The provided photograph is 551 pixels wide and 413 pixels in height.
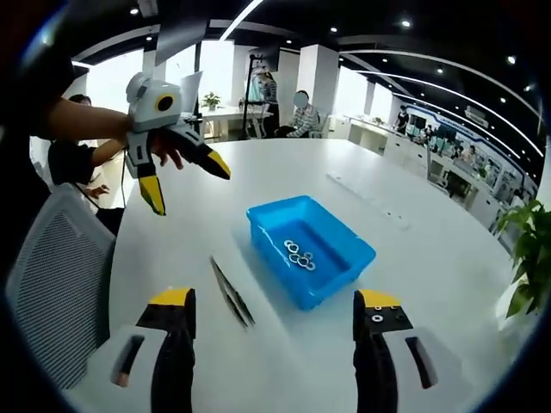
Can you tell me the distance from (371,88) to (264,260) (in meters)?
6.322

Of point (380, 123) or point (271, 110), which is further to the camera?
point (380, 123)

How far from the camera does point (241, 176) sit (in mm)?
488

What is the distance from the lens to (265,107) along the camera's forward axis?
6.721 ft

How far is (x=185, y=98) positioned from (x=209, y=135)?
289.8 cm

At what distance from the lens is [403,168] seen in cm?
80.9

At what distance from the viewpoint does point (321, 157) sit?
702 mm

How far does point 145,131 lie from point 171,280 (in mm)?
209

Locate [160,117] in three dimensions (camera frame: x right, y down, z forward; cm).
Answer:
(-15.6, -12.5, 18.4)

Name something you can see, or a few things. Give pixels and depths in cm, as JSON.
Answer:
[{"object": "washers", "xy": [296, 256], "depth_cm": 27.1}, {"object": "tweezers", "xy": [232, 295], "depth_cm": 20.9}, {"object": "container", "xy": [331, 288], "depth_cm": 17.5}]

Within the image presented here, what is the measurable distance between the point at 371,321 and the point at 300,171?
1.648 ft

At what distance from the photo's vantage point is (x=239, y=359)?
0.465 feet

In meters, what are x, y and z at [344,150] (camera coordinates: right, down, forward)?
(0.359, -0.319, 0.879)

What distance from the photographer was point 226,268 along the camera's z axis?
0.243 m

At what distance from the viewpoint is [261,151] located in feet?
2.263

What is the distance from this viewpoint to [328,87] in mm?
3556

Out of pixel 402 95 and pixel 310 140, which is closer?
pixel 310 140

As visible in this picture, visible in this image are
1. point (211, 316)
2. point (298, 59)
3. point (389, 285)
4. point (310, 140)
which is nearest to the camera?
point (211, 316)
